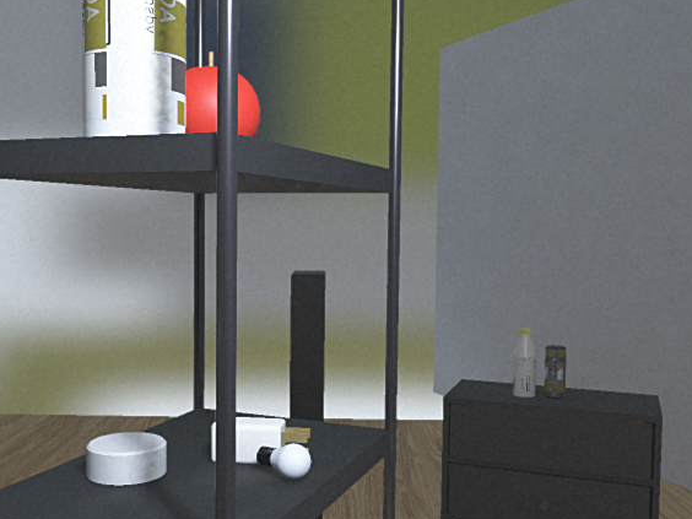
**Question:** In terms of distance from the camera, does the bulb at x=286, y=460 exceed the surface at x=232, y=84?
**Answer:** Yes

**Question:** So how far is the cylinder at x=126, y=459 from the bulb at x=286, y=460, in cm? A rough figure will do.
**Answer:** Around 10 cm

**Question:** From this vantage point, how far off is the cylinder at x=126, y=459, in cm? A rough figure will do.
**Answer:** Around 47 cm

**Question:** Let me know the depth of the surface at x=187, y=129. [cm] A rough figure will do.
**Answer:** Around 49 cm

